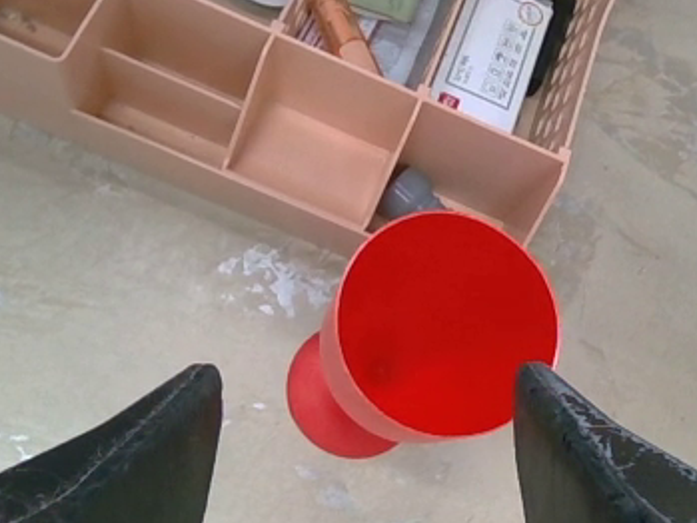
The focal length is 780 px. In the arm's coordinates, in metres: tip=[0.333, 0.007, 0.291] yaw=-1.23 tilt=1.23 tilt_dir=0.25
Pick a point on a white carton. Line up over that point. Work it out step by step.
White carton: at (486, 68)
Spot straight below the gripper: (256, 498)
Gap right in the image ~ 0.116 m
Gap up in the image ~ 0.245 m
Image right, in the arm's axes = (cos(yaw), sin(yaw)) = (cos(-1.23), sin(-1.23)) = (0.334, -0.942)
Image up, in the arm's axes = (-sin(yaw), cos(yaw)) = (0.942, 0.334)
Move = gap right * image right + gap up * image up = 0.116 * (0.334, -0.942) + 0.245 * (0.942, 0.334) = (0.270, -0.027) m
New position = tip + move = (0.333, 0.007) + (0.270, -0.027) = (0.603, -0.020) m
Length of the move = sqrt(0.270**2 + (-0.027)**2) = 0.271 m
Lined up already (within 0.02 m)? 0.271 >= 0.02, so no
